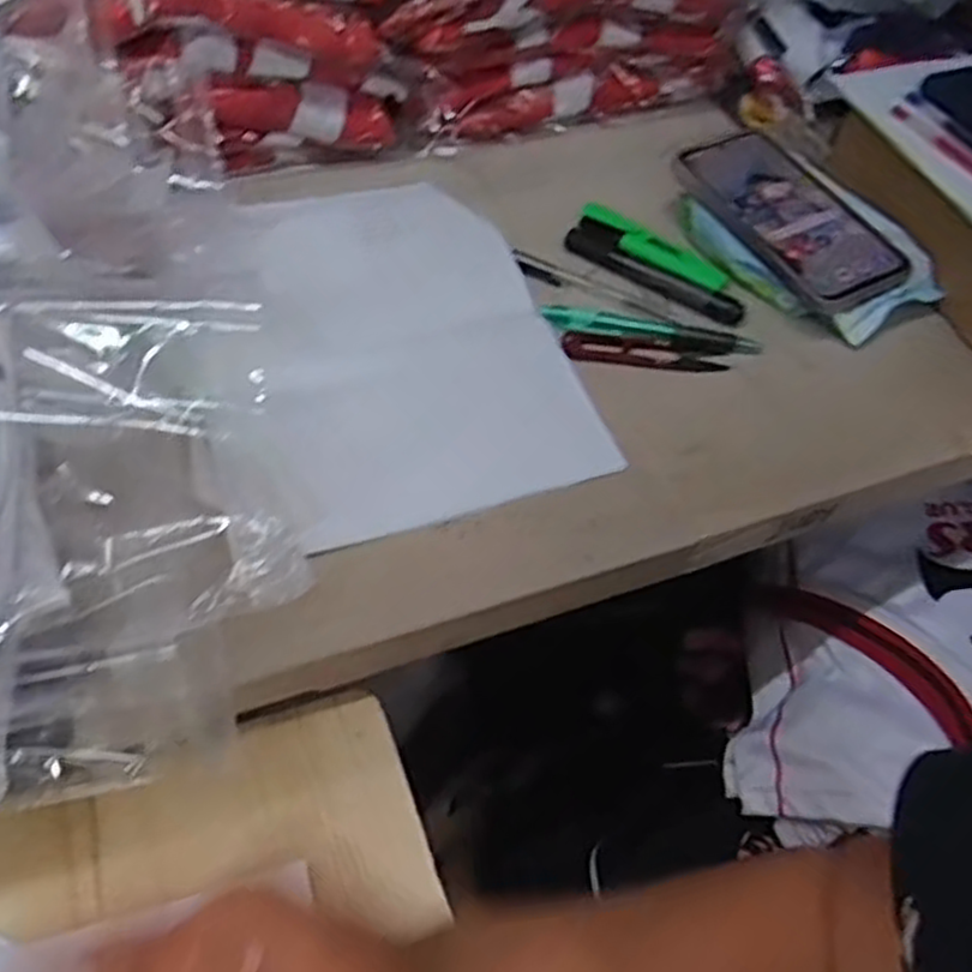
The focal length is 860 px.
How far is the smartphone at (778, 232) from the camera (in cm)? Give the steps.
Edges: (708, 143), (877, 296)
Physical span across the line of sight ≈ 15.4 cm
Span in pixels = sqrt((877 - 708)^2 + (296 - 143)^2) = 228 px
Depth = focal length * physical span / span in pixels = 860 * 15.4 / 228 = 58.1 cm
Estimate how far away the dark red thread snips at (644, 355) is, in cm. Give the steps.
Edges: (561, 346), (728, 365)
Physical span across the line of sight ≈ 10.5 cm
Span in pixels = sqrt((728 - 561)^2 + (365 - 346)^2) = 168 px
Depth = focal length * physical span / span in pixels = 860 * 10.5 / 168 = 53.8 cm
